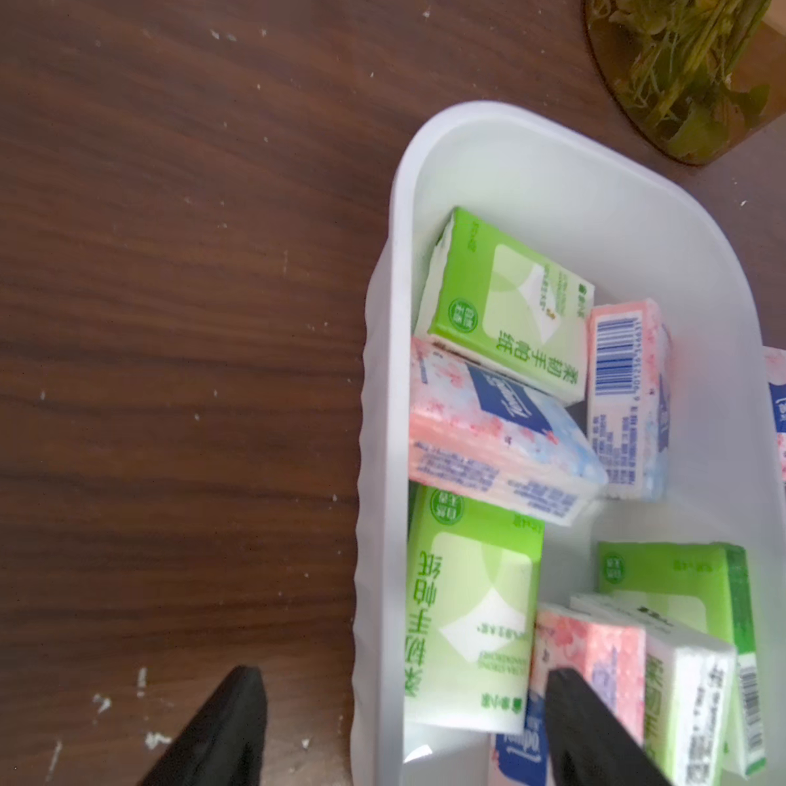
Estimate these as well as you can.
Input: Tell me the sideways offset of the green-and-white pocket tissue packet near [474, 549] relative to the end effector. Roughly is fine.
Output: right: 2 centimetres
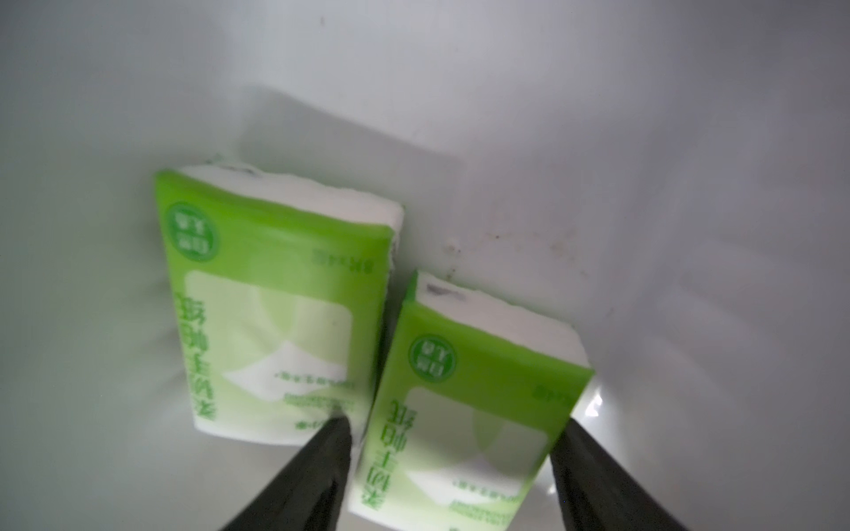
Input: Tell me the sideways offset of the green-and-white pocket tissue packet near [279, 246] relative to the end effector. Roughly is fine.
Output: left: 4 centimetres
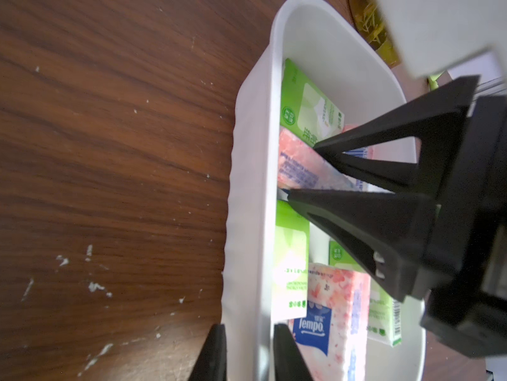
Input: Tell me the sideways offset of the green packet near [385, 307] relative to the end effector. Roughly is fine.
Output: right: 10 centimetres
